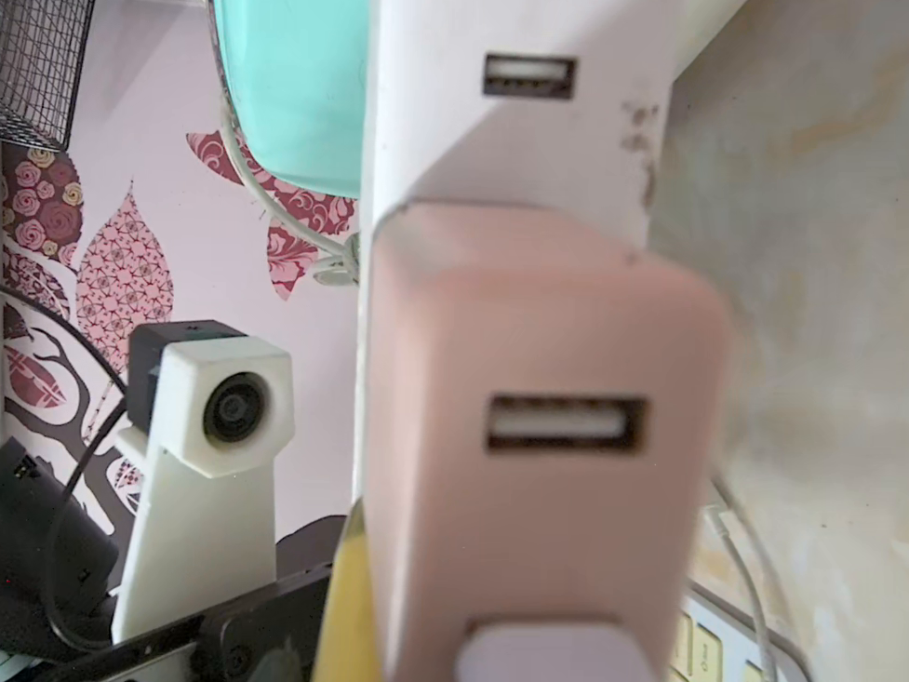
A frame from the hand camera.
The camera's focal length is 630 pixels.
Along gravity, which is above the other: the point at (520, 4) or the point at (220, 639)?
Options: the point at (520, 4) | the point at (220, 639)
the point at (220, 639)
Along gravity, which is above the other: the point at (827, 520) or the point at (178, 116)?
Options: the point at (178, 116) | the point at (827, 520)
the point at (178, 116)
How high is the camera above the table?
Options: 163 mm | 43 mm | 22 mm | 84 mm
163 mm
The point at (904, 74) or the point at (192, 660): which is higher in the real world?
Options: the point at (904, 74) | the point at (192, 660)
the point at (192, 660)
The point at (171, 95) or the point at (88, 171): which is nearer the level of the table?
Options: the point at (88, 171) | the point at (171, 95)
the point at (171, 95)
